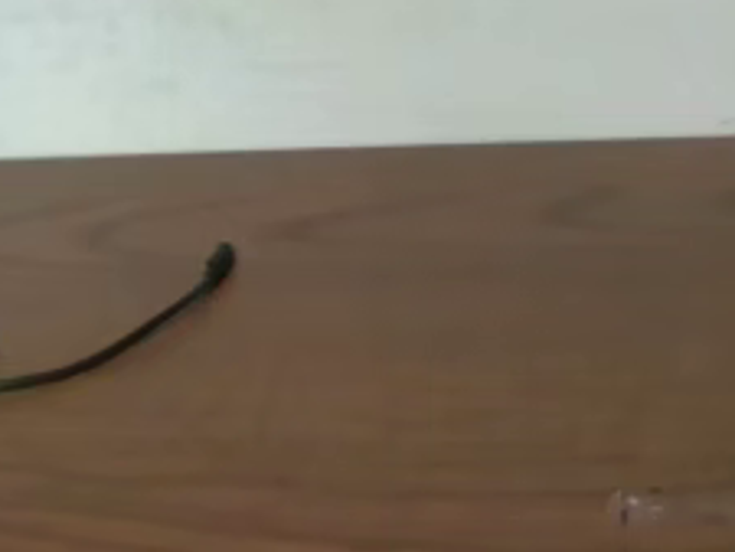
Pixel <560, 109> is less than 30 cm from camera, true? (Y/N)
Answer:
N
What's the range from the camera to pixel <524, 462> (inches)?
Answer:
About 14.5 in
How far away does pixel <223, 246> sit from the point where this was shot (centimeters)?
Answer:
About 51.3 cm
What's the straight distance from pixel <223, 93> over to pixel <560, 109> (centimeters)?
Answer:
About 18.5 cm
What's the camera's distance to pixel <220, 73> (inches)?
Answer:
About 23.2 in
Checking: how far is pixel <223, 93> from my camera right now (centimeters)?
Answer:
About 59.4 cm
